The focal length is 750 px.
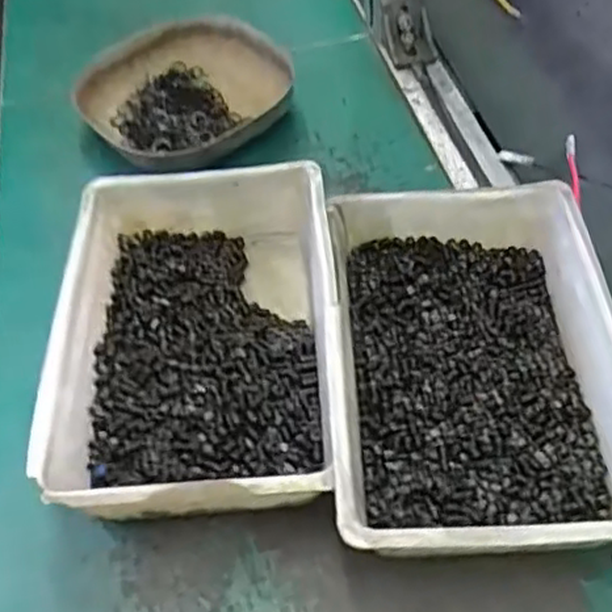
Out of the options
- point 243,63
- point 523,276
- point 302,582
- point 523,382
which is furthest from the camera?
point 243,63

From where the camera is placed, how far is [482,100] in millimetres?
538

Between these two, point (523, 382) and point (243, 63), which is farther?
point (243, 63)

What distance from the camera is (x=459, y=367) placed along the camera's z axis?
15.41 inches

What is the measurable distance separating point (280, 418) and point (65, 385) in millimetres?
105

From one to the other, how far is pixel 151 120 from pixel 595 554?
1.321 ft

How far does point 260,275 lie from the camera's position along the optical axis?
461 millimetres

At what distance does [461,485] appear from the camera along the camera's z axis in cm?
35.3

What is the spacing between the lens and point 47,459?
34.5cm

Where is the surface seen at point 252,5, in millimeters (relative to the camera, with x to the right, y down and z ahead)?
(-54, -304, 755)

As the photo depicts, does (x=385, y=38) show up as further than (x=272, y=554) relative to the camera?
Yes

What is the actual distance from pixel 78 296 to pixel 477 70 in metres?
0.334

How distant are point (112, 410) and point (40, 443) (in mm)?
49

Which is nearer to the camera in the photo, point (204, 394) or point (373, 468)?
point (373, 468)

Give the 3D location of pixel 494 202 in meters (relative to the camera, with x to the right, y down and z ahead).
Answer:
(0.107, -0.058, 0.419)

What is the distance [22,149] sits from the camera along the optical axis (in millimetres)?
571

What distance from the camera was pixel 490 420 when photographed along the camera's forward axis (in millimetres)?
371

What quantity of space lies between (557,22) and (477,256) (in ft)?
0.904

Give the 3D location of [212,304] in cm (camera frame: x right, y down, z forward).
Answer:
(-5.4, -0.1, 44.1)

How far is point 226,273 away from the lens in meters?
0.457

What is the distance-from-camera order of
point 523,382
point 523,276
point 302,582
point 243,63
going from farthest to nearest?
1. point 243,63
2. point 523,276
3. point 523,382
4. point 302,582

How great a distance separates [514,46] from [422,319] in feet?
0.917

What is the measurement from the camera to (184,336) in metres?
0.422
